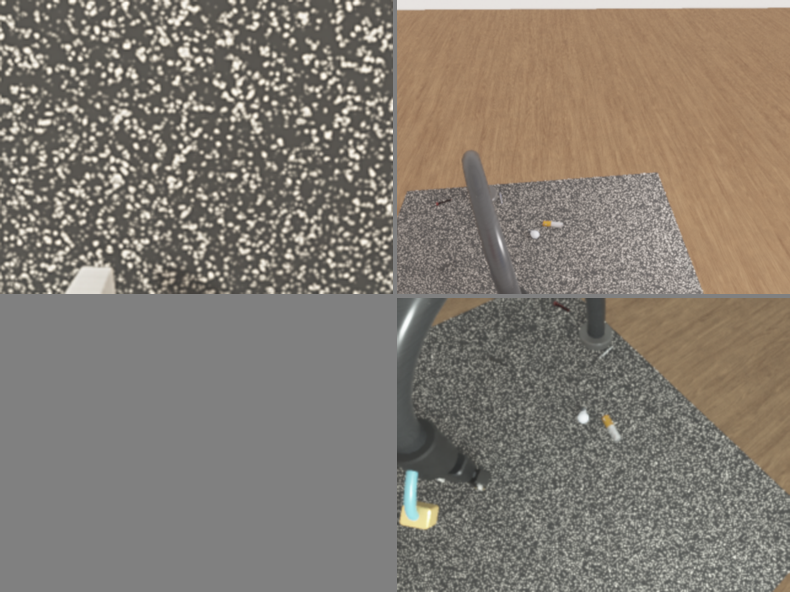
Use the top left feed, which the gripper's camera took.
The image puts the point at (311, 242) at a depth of 11.9 cm.
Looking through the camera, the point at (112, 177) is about 11.7 cm away.
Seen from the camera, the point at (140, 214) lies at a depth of 12.0 cm.
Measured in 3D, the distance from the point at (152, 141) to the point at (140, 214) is 1.8 cm.
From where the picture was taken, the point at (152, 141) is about 11.3 cm away.
